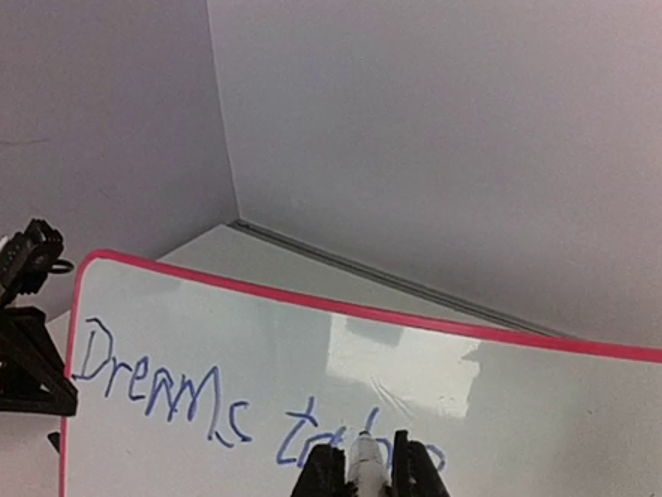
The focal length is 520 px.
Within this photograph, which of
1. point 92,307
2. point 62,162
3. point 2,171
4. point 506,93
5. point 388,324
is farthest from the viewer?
point 62,162

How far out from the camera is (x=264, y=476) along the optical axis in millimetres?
262

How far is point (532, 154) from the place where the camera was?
0.531 meters

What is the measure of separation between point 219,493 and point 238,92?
669 millimetres

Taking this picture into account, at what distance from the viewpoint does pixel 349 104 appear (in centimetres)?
66.8

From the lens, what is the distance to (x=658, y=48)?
38.5 cm

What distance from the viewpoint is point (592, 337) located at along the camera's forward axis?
0.585 m

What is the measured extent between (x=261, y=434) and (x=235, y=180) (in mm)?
703

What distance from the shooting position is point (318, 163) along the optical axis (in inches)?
30.00

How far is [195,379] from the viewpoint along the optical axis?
283 millimetres

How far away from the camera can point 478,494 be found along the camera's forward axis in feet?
0.721

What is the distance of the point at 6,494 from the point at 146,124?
56.0 centimetres

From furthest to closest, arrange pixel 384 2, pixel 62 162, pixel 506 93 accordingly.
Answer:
pixel 62 162, pixel 384 2, pixel 506 93

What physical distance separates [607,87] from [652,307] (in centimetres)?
25.9

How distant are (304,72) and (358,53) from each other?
0.104 m

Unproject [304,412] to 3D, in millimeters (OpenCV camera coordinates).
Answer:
(-14, 84, 257)

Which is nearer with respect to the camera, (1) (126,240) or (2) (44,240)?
(2) (44,240)

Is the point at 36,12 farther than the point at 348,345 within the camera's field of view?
Yes

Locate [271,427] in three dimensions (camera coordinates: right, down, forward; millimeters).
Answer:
(-32, 95, 263)

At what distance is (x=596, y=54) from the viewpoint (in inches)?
16.88

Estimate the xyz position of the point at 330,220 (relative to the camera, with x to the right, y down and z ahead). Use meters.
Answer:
(-0.001, -0.043, 0.801)

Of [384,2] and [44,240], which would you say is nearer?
[44,240]

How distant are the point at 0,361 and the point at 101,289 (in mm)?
102
